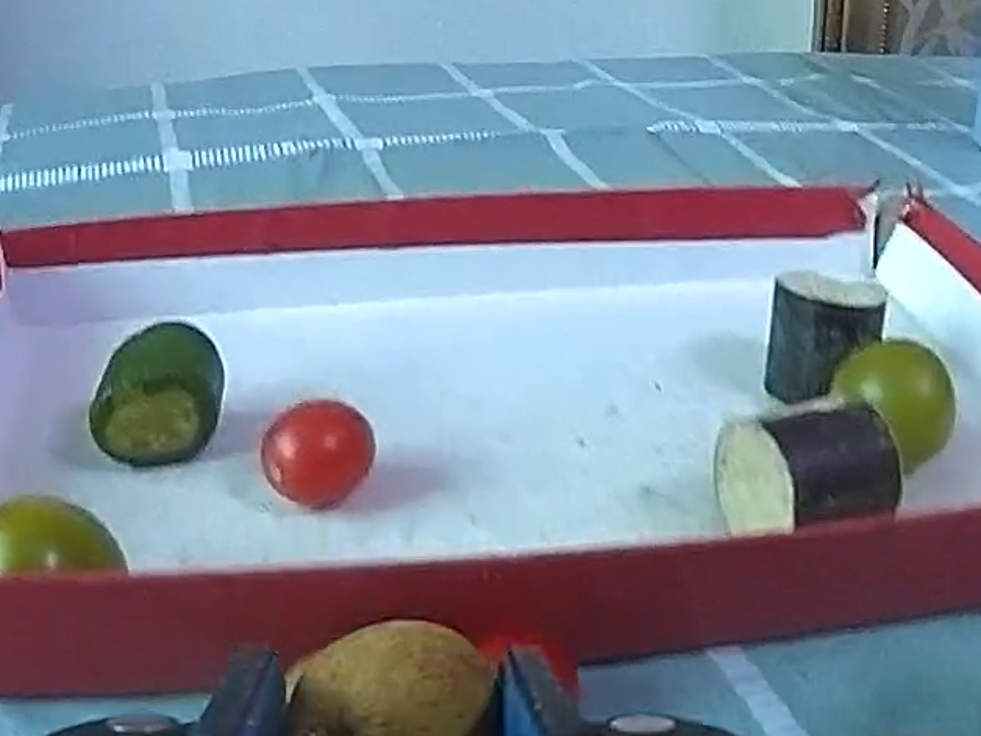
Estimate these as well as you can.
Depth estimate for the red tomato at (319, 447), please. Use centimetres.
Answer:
Maybe 27.4 centimetres.
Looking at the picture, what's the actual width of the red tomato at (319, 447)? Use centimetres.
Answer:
2.7 centimetres or so.
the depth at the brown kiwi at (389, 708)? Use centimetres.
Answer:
About 13.8 centimetres.
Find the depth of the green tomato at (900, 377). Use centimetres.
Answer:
That's 28.5 centimetres.
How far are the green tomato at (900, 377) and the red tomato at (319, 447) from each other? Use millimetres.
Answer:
About 151 millimetres apart.
